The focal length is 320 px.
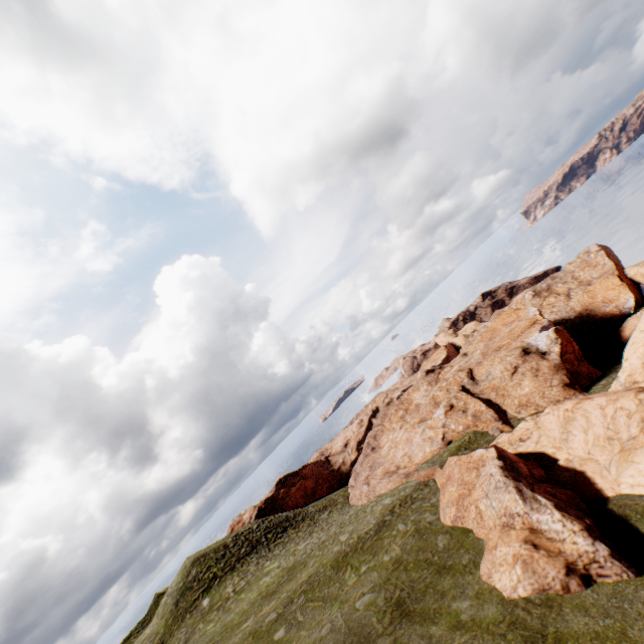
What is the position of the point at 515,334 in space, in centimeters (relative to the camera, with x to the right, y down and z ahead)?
(2767, 180, 4600)

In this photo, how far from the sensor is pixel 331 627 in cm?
1633

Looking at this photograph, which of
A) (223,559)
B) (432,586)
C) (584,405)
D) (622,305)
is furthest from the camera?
(622,305)

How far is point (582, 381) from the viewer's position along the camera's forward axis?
30969mm

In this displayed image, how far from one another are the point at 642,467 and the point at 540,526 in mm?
5660

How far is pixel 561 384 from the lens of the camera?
3047 centimetres

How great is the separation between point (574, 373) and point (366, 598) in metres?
28.3

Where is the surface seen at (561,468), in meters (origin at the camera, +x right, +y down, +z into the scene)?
(13.93, 8.50, 18.69)

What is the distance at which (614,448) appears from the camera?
16.7 metres

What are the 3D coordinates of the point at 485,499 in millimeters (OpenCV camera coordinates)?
(9521, 10342, 18750)

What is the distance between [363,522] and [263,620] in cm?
1028

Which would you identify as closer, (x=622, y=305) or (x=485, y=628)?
(x=485, y=628)

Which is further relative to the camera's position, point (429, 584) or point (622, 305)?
point (622, 305)

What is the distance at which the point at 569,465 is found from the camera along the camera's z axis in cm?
1850

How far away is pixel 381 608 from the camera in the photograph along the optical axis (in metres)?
15.6

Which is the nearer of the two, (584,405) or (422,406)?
(584,405)

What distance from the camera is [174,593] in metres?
38.8

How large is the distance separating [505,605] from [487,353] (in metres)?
40.5

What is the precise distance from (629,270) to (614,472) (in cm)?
4761

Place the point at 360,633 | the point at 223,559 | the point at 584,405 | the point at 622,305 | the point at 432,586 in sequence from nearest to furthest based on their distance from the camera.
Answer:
the point at 360,633
the point at 432,586
the point at 584,405
the point at 223,559
the point at 622,305

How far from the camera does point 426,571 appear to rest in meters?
17.1

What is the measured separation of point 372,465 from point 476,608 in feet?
109

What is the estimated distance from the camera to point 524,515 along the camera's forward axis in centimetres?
1509
